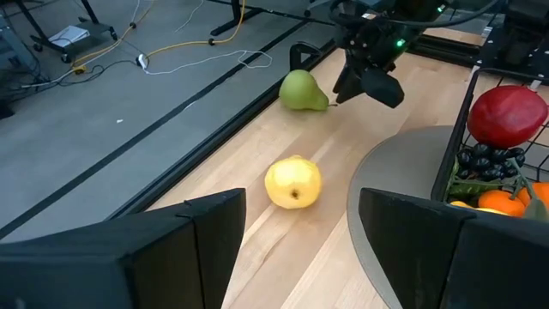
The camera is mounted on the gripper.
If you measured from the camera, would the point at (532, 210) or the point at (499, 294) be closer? point at (499, 294)
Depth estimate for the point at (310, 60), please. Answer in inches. 30.3
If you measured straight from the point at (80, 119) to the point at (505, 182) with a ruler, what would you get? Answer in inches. 98.9
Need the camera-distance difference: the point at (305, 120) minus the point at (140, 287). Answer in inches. 21.9
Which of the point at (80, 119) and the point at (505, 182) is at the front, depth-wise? point at (505, 182)
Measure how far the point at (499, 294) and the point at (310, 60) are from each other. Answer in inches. 30.8
